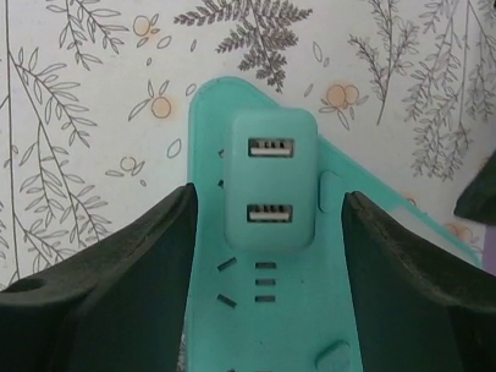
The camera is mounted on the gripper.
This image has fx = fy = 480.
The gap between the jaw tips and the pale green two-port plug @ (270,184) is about 0.6 cm.
